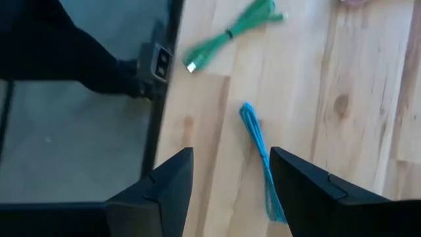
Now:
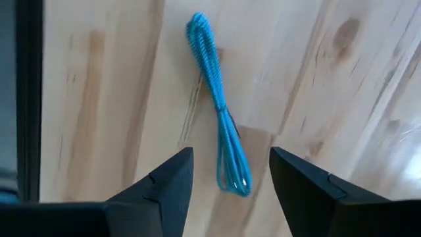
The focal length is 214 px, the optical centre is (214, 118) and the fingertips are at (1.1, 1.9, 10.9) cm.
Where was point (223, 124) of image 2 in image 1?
[266, 167]
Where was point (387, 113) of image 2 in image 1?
[392, 154]
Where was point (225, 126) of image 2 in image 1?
[268, 168]
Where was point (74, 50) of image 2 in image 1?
[176, 128]
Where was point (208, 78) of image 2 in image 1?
[254, 136]
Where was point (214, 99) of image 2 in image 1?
[259, 150]
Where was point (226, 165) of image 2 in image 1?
[271, 199]
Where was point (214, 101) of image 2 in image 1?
[260, 151]
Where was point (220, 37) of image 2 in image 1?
[260, 113]
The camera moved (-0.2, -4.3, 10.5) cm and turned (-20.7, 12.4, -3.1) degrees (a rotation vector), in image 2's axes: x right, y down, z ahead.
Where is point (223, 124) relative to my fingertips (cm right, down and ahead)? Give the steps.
In image 1: (266, 167)
Lens distortion: small
Corrected for the turn = (266, 167) rotated by (20.7, -12.4, 3.1) degrees = (217, 90)
Shift in y = 90 - 124 = -34 px
Pixels from centre = 90 - 118 = -28 px
Depth = (focal length · move down - pixels from centre · move ahead) / shift = (214 · (-4.3) - (-28) · 10.5) / (-34) = (-920.2 - (-294)) / (-34) = -626.2 / (-34) = 18.4 cm
Right of the camera = (x - centre x) · depth / focal length = (223 - 214) · 18.4 / 214 = 0.8 cm
Down from the camera = (y - centre y) · depth / focal length = (124 - 118) · 18.4 / 214 = 0.5 cm
Offset = (right, down, depth) - fingertips = (0.8, 0.5, 18.4) - (1.1, 1.9, 10.9) = (-0.3, -1.4, 7.5) cm
Between the fingers? no
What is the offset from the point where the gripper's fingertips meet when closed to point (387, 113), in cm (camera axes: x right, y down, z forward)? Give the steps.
In image 1: (392, 154)
Lens distortion: small
Corrected for the turn = (392, 154) rotated by (20.7, -12.4, 3.1) degrees = (325, 83)
Shift in x = 325 - 387 = -62 px
Pixels from centre = 325 - 214 = 111 px
Depth = (focal length · move right - pixels from centre · move ahead) / shift = (214 · (-0.2) - 111 · 10.5) / (-62) = (-42.8 - 1165.5) / (-62) = -1208.3 / (-62) = 19.5 cm
Right of the camera ≈ 16.0 cm
Down from the camera ≈ -0.4 cm
Offset = (right, down, depth) - fingertips = (16.0, -0.4, 19.5) - (1.1, 1.9, 10.9) = (14.9, -2.3, 8.6) cm
Between the fingers? no
